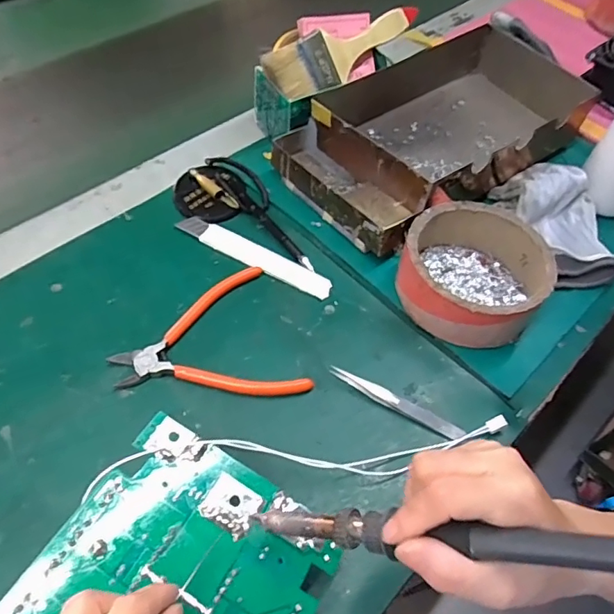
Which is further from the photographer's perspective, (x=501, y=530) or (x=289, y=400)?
(x=289, y=400)

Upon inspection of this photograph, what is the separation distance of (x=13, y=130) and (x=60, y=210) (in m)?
0.146

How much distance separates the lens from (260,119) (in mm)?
565

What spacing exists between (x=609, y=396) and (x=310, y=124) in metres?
1.119

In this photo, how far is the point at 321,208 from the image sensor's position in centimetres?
49.7

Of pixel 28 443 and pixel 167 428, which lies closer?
pixel 167 428

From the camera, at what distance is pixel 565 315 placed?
1.459ft

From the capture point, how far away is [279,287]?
45.4 cm

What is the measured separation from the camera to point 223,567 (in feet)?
0.915

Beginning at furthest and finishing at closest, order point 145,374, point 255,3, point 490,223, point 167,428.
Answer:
point 255,3
point 490,223
point 145,374
point 167,428

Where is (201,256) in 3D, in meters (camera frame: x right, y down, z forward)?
(-0.096, -0.045, 0.470)

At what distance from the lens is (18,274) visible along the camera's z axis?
0.446 meters

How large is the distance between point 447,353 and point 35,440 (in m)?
0.319

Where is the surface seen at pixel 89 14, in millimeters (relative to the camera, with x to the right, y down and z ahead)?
(-301, -406, 739)

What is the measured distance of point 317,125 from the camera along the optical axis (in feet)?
1.693

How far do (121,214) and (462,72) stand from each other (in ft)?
1.443

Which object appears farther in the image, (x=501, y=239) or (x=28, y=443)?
(x=501, y=239)

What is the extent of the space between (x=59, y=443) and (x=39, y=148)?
350 mm

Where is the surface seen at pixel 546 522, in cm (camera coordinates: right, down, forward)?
(10.1, 9.0, 20.6)

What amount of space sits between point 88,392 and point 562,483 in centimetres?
118.0

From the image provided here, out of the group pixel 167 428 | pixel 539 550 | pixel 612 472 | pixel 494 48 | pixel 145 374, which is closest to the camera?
pixel 539 550

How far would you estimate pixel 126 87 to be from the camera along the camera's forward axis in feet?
2.090

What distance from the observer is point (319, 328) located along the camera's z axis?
1.420 ft
